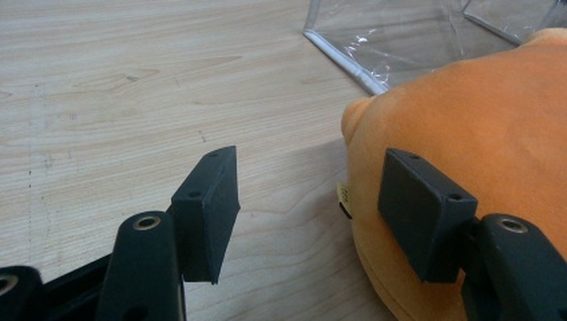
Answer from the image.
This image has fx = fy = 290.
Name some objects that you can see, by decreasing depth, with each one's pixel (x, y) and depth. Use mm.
- clear plastic bag: [384, 44], 307 mm
- orange plush toy: [495, 125], 102 mm

